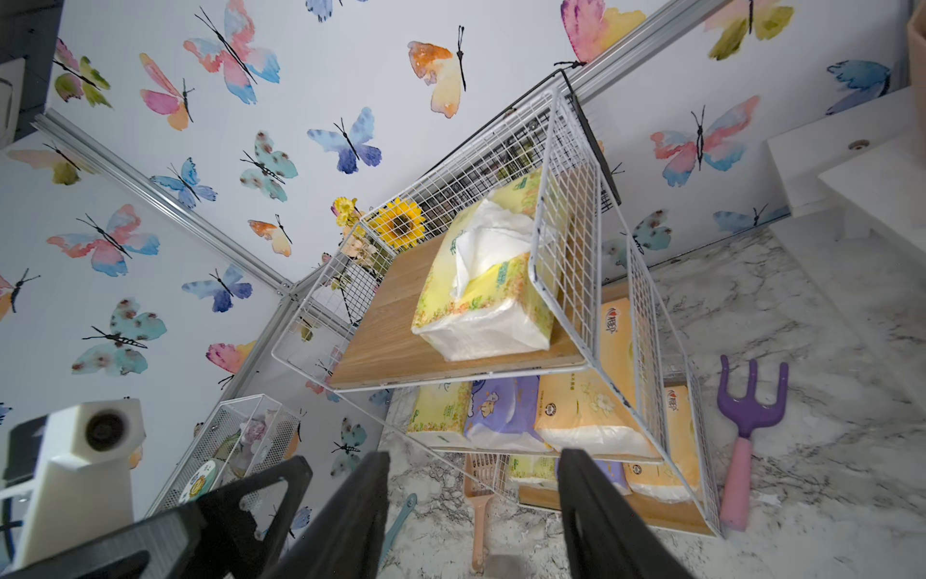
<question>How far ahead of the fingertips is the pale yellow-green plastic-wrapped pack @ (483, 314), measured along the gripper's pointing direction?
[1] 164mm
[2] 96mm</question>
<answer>[2]</answer>
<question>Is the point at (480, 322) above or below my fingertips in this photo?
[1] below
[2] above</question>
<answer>[2]</answer>
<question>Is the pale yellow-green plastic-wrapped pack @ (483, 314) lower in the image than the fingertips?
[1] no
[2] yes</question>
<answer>[1]</answer>
